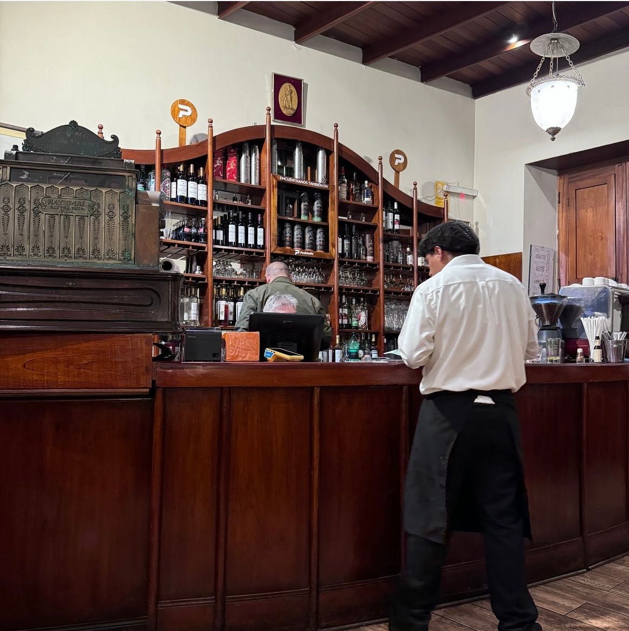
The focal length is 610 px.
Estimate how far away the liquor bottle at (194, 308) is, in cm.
484.0
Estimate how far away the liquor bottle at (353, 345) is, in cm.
534.4
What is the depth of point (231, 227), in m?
5.078
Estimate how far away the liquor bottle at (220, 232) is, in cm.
505.5
